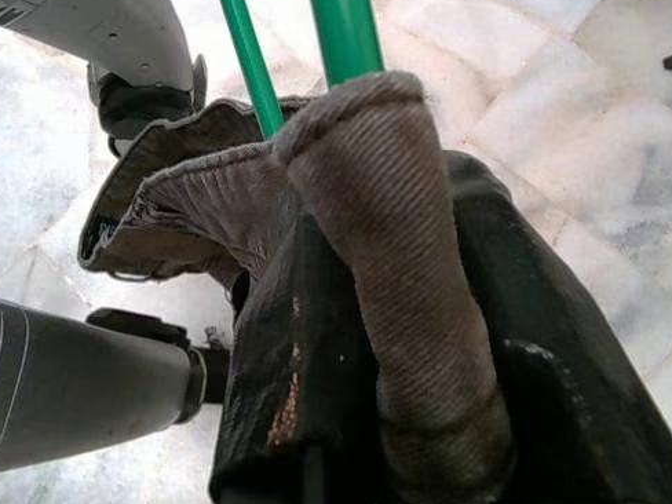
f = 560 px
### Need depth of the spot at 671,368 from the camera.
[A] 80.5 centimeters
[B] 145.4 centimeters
A

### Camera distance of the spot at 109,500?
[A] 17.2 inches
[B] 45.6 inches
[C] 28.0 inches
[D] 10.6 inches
C

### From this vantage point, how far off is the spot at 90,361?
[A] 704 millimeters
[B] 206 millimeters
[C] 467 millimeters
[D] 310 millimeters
D

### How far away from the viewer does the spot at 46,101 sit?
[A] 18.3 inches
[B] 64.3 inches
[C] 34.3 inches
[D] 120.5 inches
C

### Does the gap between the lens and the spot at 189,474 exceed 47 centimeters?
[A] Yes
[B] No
A

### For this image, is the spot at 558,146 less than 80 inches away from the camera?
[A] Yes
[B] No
A

